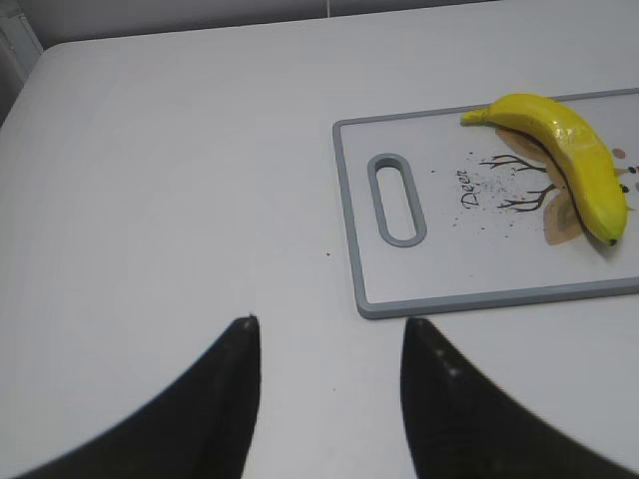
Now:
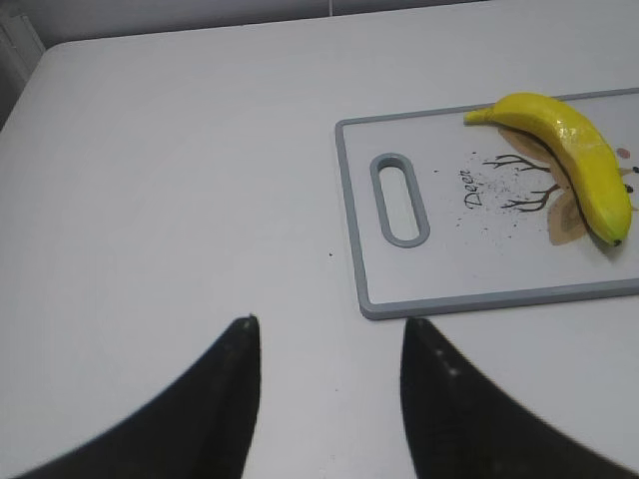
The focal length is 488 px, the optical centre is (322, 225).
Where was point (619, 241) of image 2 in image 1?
[615, 241]
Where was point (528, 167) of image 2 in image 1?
[525, 167]
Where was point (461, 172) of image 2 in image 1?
[458, 172]
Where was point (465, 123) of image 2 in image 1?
[462, 123]
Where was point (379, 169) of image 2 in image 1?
[377, 169]
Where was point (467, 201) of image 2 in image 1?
[464, 200]
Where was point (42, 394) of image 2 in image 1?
[40, 393]
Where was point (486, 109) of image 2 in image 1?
[483, 109]
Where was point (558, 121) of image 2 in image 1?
[554, 121]
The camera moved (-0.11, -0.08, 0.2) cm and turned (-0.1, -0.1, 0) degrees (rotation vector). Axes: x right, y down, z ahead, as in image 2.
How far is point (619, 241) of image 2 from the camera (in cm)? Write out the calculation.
Match in image 1: (615, 241)
Lens distortion: small
With the camera's turn undone = (615, 241) rotated by (0.1, 0.1, 0) degrees = (616, 240)
Disparity in x = 616 - 619 = -3 px, too small to triangulate
Estimated depth ~ 37.1 cm
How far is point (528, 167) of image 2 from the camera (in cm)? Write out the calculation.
Match in image 1: (525, 167)
Lens distortion: small
With the camera's turn undone = (525, 167) rotated by (0.1, 0.1, 0) degrees = (526, 166)
Disparity in x = 526 - 528 = -2 px, too small to triangulate
Estimated depth ~ 44.7 cm
